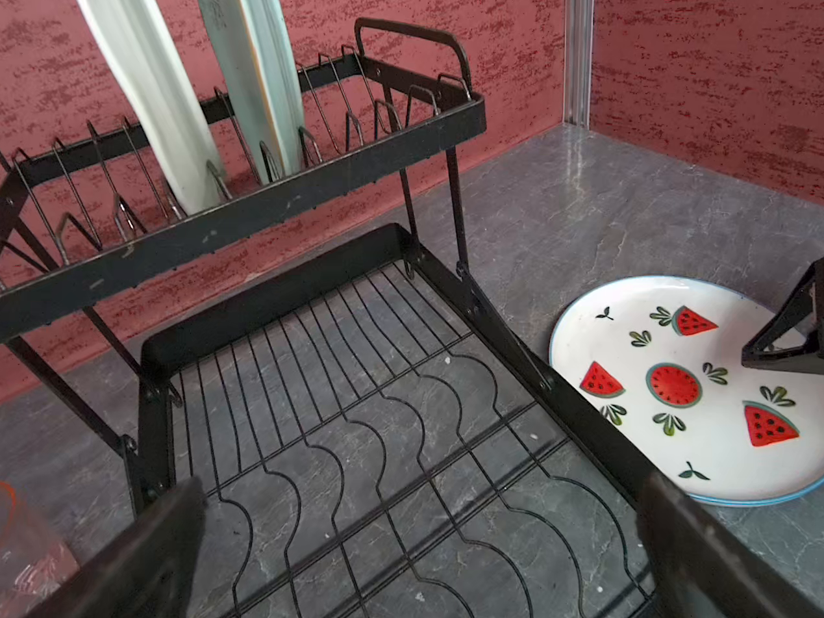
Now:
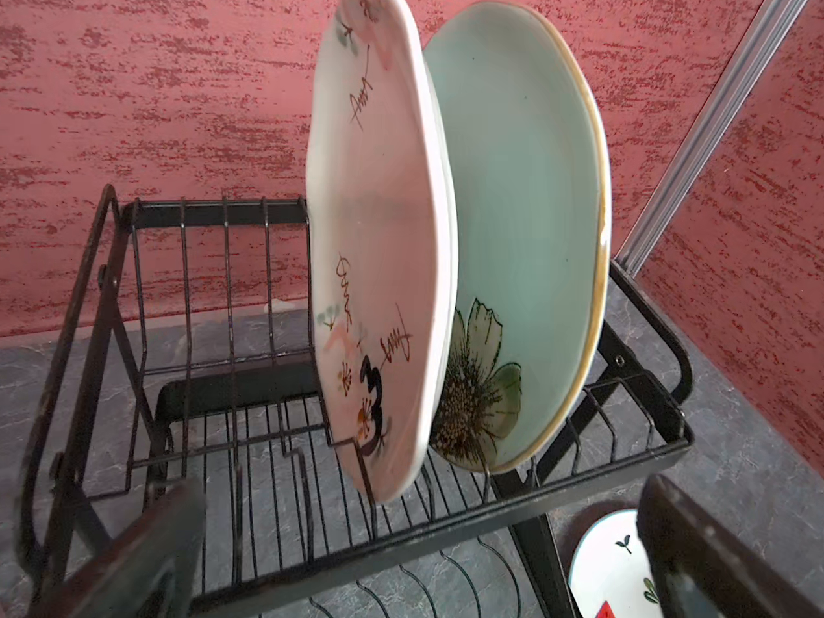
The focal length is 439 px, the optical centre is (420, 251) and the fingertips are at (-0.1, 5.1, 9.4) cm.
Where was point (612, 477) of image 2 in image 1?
[400, 145]
